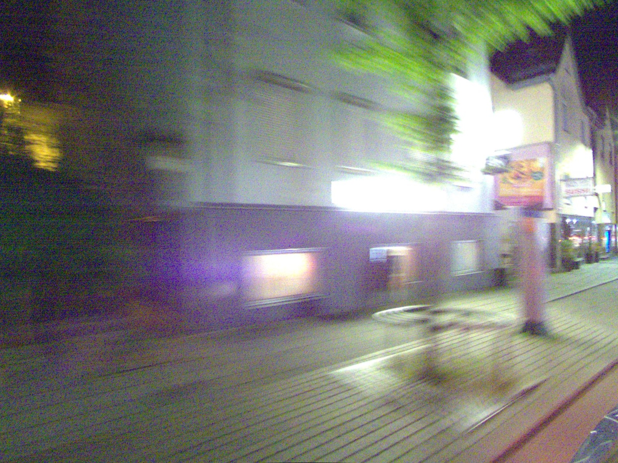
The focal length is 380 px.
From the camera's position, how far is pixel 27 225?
4.25 metres

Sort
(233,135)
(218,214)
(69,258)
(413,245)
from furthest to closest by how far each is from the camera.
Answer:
(413,245)
(233,135)
(218,214)
(69,258)

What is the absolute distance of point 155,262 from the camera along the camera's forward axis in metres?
6.49

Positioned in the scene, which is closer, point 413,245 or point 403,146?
point 403,146

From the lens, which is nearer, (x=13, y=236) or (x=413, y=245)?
(x=13, y=236)

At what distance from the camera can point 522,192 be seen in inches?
623

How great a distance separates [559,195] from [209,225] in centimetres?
1472

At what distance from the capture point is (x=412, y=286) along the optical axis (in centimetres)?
842

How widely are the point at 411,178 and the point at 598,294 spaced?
27.0 ft

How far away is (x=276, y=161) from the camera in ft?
20.9

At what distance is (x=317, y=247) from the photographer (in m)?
6.89

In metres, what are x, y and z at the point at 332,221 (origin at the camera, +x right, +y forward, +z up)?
(0.42, 6.94, 0.18)

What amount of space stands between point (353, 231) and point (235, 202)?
2.44 meters

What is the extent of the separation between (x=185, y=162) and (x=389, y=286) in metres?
4.24

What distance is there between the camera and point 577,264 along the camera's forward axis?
15896 mm

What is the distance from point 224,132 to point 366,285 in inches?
151

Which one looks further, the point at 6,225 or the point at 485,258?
the point at 485,258

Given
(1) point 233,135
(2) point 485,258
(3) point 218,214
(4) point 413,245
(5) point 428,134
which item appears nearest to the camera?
(5) point 428,134

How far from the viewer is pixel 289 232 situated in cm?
636

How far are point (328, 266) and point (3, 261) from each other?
4.57 m

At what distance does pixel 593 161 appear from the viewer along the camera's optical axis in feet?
65.6

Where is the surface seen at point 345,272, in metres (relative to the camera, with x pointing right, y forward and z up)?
(0.67, 7.14, -0.74)

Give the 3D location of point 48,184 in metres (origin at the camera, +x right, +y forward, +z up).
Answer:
(-3.29, 4.83, 0.57)
